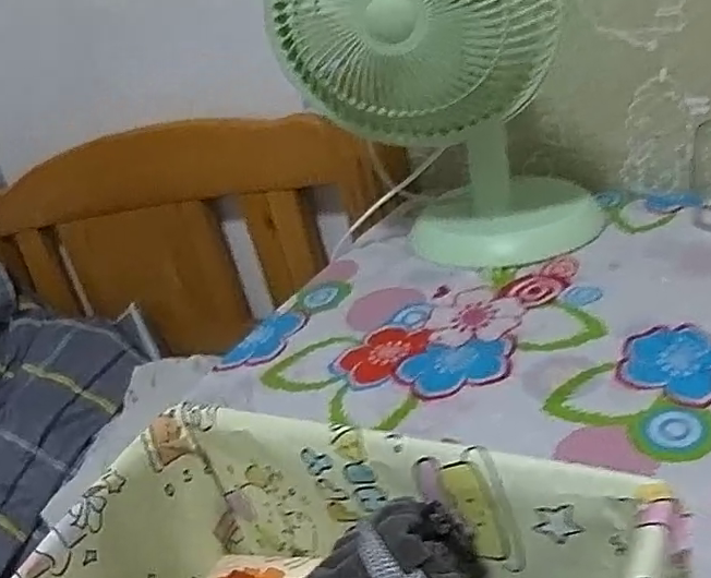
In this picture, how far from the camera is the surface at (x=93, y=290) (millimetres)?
I'd say 1138 millimetres.
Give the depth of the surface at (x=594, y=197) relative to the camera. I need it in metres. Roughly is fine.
The surface at (x=594, y=197) sits about 0.62 metres away.
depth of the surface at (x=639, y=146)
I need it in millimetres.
The camera is 603 millimetres from the surface at (x=639, y=146).
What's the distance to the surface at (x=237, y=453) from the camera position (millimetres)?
Maybe 253 millimetres.
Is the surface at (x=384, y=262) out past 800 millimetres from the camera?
no
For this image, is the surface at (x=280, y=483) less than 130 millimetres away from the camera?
no
